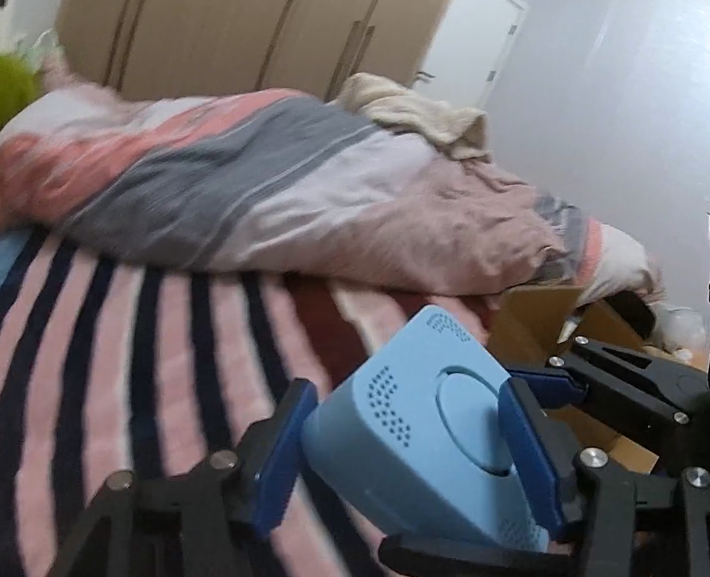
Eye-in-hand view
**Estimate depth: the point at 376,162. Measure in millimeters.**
684 mm

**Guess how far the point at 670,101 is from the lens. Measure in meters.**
1.452 m

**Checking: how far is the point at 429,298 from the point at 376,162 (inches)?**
11.0 in

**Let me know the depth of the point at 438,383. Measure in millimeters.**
108 mm

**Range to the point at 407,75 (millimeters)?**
2023 mm

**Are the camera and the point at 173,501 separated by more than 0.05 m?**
yes

